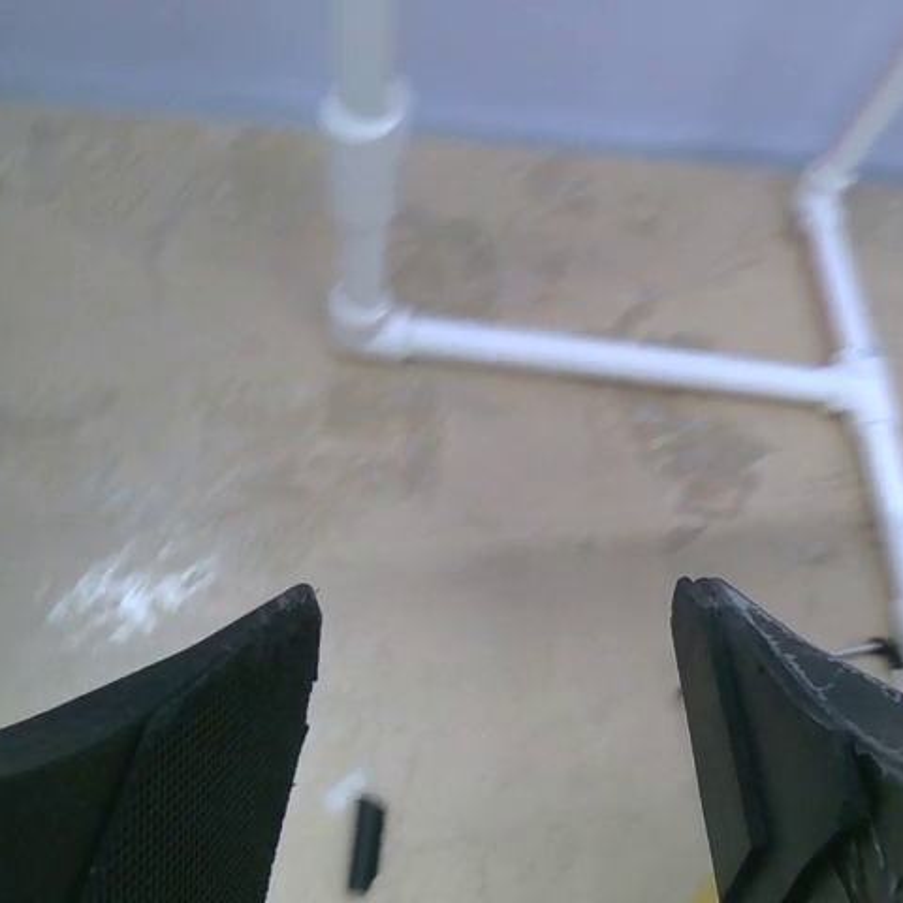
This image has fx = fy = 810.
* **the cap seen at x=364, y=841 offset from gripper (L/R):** 0.084 meters left.
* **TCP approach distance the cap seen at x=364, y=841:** 0.040 meters.
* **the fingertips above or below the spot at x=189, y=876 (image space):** Above.
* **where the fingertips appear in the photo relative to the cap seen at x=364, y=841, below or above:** Above.
